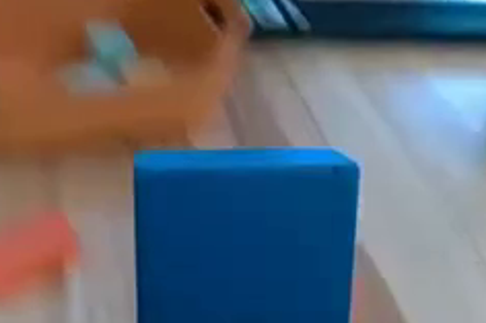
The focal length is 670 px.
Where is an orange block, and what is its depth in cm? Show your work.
Pixel: (27, 252)
Endpoints: (7, 227), (30, 287)
Size in pixels = sqrt((30 - 7)^2 + (287 - 227)^2) = 64 px
True size ≈ 3.4 cm
Depth = focal length * true size / size in pixels = 670 * 3.4 / 64 = 35.6 cm
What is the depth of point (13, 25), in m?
0.492
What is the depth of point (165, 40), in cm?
51.5
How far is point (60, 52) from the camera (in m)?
0.520
